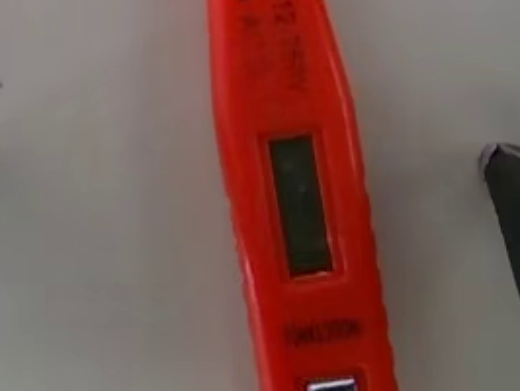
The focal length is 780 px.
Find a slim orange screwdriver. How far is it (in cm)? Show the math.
Location: (290, 147)
Endpoints: (216, 114), (349, 91)
Size in pixels = √((349 - 216)² + (114 - 91)²) = 135 px
True size ≈ 1.6 cm
Depth = focal length · true size / size in pixels = 780 · 1.6 / 135 = 9.2 cm
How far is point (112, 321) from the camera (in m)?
0.103
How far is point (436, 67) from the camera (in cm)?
9.8
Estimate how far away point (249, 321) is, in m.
0.101
